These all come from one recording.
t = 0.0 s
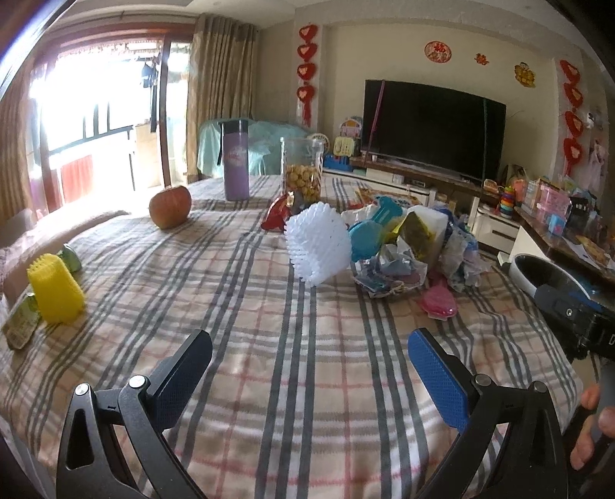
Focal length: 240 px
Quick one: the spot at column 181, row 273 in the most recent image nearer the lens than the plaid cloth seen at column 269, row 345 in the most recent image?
no

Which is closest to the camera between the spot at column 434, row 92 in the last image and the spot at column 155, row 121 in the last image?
the spot at column 434, row 92 in the last image

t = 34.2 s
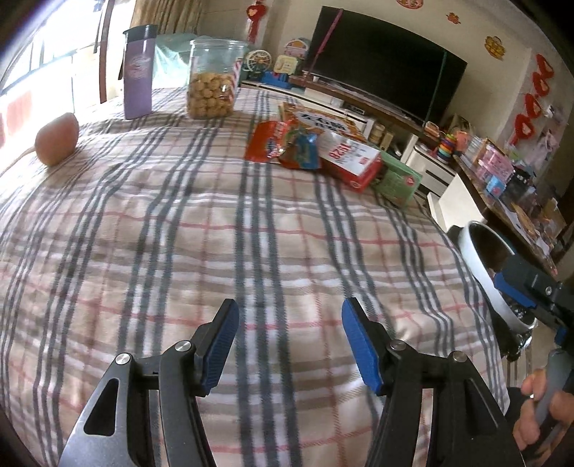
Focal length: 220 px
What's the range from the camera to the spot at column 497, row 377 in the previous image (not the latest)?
15.5 cm

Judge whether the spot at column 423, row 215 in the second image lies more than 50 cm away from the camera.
no

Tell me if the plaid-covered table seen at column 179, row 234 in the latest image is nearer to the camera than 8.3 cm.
no

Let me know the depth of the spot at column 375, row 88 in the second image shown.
128.4 cm

